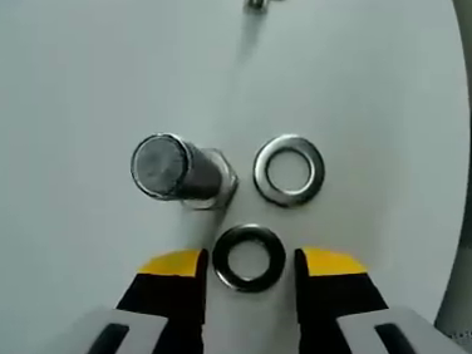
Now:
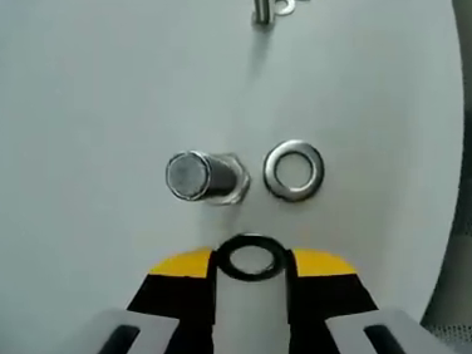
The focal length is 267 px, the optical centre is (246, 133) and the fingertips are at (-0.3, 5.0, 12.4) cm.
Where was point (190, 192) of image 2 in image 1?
[163, 187]
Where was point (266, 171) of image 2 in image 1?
[256, 170]
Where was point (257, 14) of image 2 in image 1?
out of view
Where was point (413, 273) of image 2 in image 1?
[419, 279]
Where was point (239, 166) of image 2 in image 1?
[224, 163]
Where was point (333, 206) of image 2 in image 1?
[332, 210]
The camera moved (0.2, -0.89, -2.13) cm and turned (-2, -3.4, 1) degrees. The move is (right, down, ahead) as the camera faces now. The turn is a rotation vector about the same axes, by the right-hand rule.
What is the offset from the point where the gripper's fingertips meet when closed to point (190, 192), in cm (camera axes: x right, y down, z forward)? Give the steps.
In image 1: (163, 187)
Lens distortion: small
With the camera's turn undone = (163, 187) rotated by (2, 3.4, -1) degrees = (181, 178)
Shift in y = 178 − 192 = -14 px
Pixels from centre = 178 − 133 = 45 px
Depth = (focal length × move down − pixels from centre × move ahead) ÷ shift = (267 × (-0.89) − 45 × (-2.13)) ÷ (-14) = (-237.63 − (-95.85)) ÷ (-14) = -141.78 ÷ (-14) = 10.1 cm
Right of the camera = (x − centre x) × depth ÷ focal length = (190 − 246) × 10.1 ÷ 267 = -2.1 cm
Down from the camera = (y − centre y) × depth ÷ focal length = (192 − 133) × 10.1 ÷ 267 = 2.2 cm
From the fingertips = (right, down, depth) − fingertips = (-2.1, 2.2, 10.1) − (-0.3, 5.0, 12.4) = (-1.8, -2.8, -2.3) cm
Between the fingers? no
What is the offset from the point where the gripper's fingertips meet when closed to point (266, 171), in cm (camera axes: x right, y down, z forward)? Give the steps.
In image 1: (256, 170)
Lens distortion: small
With the camera's turn undone = (256, 170) rotated by (2, 3.4, -1) degrees = (272, 160)
Shift in y = 160 − 171 = -11 px
Pixels from centre = 160 − 133 = 27 px
Depth = (focal length × move down − pixels from centre × move ahead) ÷ shift = (267 × (-0.89) − 27 × (-2.13)) ÷ (-11) = (-237.63 − (-57.51)) ÷ (-11) = -180.12 ÷ (-11) = 16.4 cm
Right of the camera = (x − centre x) × depth ÷ focal length = (266 − 246) × 16.4 ÷ 267 = 1.2 cm
Down from the camera = (y − centre y) × depth ÷ focal length = (171 − 133) × 16.4 ÷ 267 = 2.3 cm
From the fingertips = (right, down, depth) − fingertips = (1.2, 2.3, 16.4) − (-0.3, 5.0, 12.4) = (1.5, -2.7, 4.0) cm
Between the fingers? no
